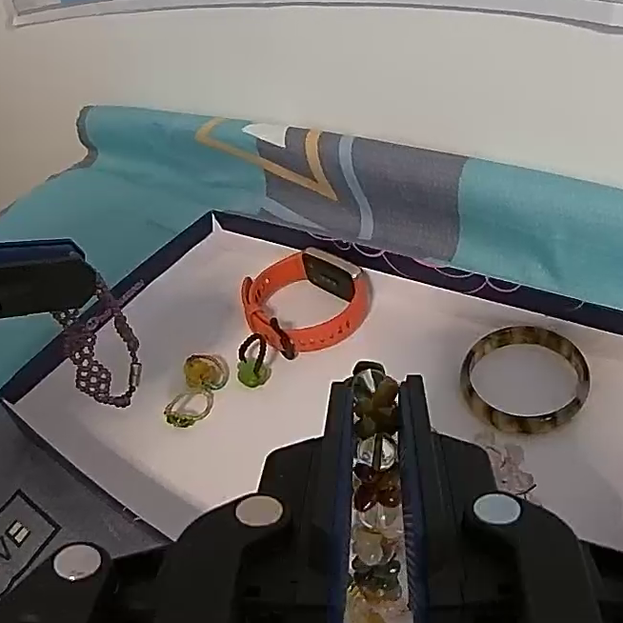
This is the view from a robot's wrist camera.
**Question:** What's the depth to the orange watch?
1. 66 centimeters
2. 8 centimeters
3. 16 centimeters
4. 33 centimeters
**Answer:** 4

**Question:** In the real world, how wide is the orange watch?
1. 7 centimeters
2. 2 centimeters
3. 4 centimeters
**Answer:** 1

